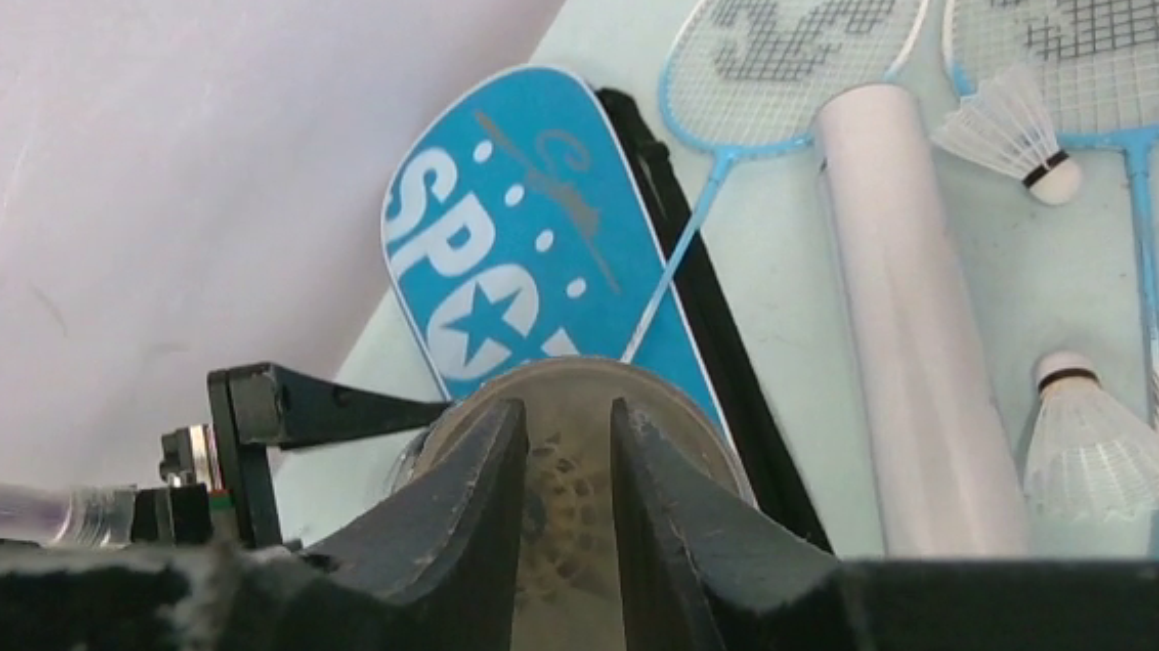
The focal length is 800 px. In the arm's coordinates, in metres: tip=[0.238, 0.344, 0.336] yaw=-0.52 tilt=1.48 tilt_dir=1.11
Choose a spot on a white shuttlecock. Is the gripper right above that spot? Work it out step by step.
White shuttlecock: at (1096, 463)
Where the gripper would land: (580, 432)
Error right in the picture ≈ 0.093 m
Error up in the picture ≈ 0.080 m (measured parallel to the ground, though from here the point appears below the landing spot)
Picture right, in the arm's axes = (cos(yaw), sin(yaw)) = (cos(-0.52), sin(-0.52)) = (0.868, -0.497)
Picture up, in the arm's axes = (-sin(yaw), cos(yaw)) = (0.497, 0.868)
Move = error right · picture right + error up · picture up = 0.093 · (0.868, -0.497) + 0.080 · (0.497, 0.868) = (0.120, 0.023) m
Goal = tip + move = (0.238, 0.344) + (0.120, 0.023) = (0.358, 0.367) m
Distance to move = √(0.120² + 0.023²) = 0.122 m
Lined up (within 0.02 m)? 0.122 ≥ 0.02, so no
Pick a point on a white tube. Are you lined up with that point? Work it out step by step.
White tube: at (945, 469)
Where the gripper would land: (580, 432)
Error right in the picture ≈ 0.032 m
Error up in the picture ≈ 0.081 m (measured parallel to the ground, though from here the point appears below the landing spot)
Picture right, in the arm's axes = (cos(yaw), sin(yaw)) = (cos(-0.52), sin(-0.52)) = (0.868, -0.497)
Picture up, in the arm's axes = (-sin(yaw), cos(yaw)) = (0.497, 0.868)
Move = error right · picture right + error up · picture up = 0.032 · (0.868, -0.497) + 0.081 · (0.497, 0.868) = (0.068, 0.054) m
Goal = tip + move = (0.238, 0.344) + (0.068, 0.054) = (0.306, 0.398) m
Distance to move = √(0.068² + 0.054²) = 0.087 m
Lined up (within 0.02 m)? 0.087 ≥ 0.02, so no
